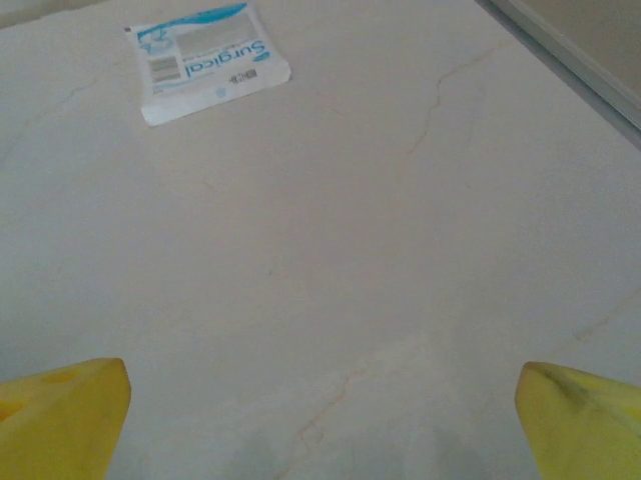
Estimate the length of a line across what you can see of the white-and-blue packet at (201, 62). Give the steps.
Real size ~ 9.5 cm
Edges: (141, 76), (275, 47)
Size in pixels = sqrt((275 - 141)**2 + (76 - 47)**2) = 137 px
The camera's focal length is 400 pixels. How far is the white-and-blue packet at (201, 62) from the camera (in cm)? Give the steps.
Depth = focal length * real size / size in pixels = 400 * 9.5 / 137 = 27.7 cm
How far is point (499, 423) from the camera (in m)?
0.145
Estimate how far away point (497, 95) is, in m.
0.233
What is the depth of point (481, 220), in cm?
19.0
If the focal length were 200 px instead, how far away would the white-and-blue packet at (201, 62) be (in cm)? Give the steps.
Depth = focal length * real size / size in pixels = 200 * 9.5 / 137 = 13.9 cm
